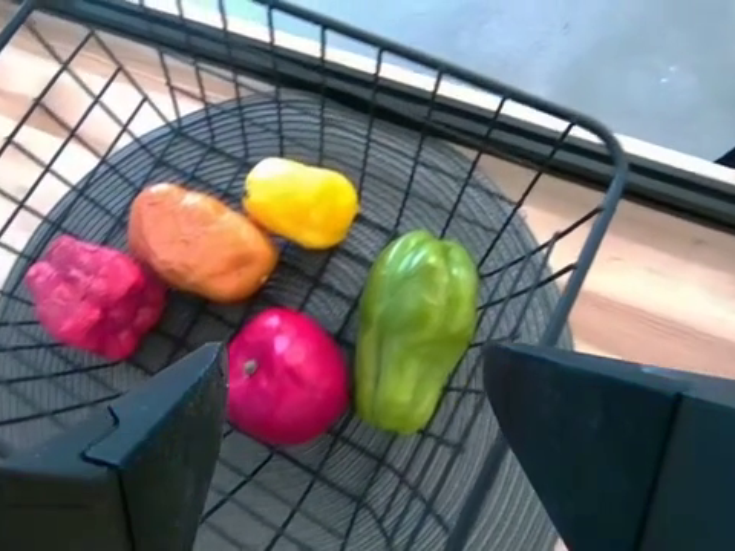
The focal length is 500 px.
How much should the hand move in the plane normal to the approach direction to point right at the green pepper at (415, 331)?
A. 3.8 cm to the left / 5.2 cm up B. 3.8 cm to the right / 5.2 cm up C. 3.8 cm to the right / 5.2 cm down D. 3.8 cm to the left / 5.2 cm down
C. 3.8 cm to the right / 5.2 cm down
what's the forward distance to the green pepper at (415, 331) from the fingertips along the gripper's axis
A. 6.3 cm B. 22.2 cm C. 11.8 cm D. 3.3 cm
C. 11.8 cm
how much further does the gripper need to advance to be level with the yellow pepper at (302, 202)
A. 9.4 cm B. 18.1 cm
B. 18.1 cm
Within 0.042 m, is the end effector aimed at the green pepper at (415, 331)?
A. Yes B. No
B. No
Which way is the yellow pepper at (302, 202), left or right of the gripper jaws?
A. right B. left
B. left
